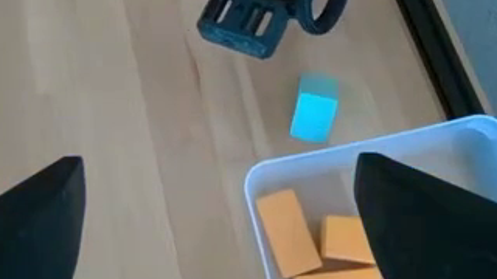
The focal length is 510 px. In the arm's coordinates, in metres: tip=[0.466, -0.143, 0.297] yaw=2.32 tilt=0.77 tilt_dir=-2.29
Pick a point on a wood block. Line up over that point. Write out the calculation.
Wood block: pixel (344, 236)
Going straight down, the gripper lands at: (227, 275)
Error right in the image: about 0.085 m
Error up in the image: about 0.026 m
Image right, in the arm's axes = (cos(yaw), sin(yaw)) = (cos(2.32), sin(2.32)) = (-0.681, 0.732)
Image up, in the arm's axes = (-sin(yaw), cos(yaw)) = (-0.732, -0.681)
Move = error right * image right + error up * image up = 0.085 * (-0.681, 0.732) + 0.026 * (-0.732, -0.681) = (-0.077, 0.045) m
Goal = tip + move = (0.466, -0.143) + (-0.077, 0.045) = (0.389, -0.098) m
Distance to move = sqrt((-0.077)^2 + 0.045^2) = 0.089 m
Already lined up (within 0.02 m)? 0.089 >= 0.02, so no
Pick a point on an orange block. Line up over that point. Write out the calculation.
Orange block: pixel (278, 206)
Going straight down, the gripper lands at: (227, 275)
Error right in the image: about 0.040 m
Error up in the image: about 0.049 m
Image right, in the arm's axes = (cos(yaw), sin(yaw)) = (cos(2.32), sin(2.32)) = (-0.681, 0.732)
Image up, in the arm's axes = (-sin(yaw), cos(yaw)) = (-0.732, -0.681)
Move = error right * image right + error up * image up = 0.040 * (-0.681, 0.732) + 0.049 * (-0.732, -0.681) = (-0.063, -0.004) m
Goal = tip + move = (0.466, -0.143) + (-0.063, -0.004) = (0.403, -0.147) m
Distance to move = sqrt((-0.063)^2 + (-0.004)^2) = 0.063 m
Already lined up (within 0.02 m)? 0.063 >= 0.02, so no
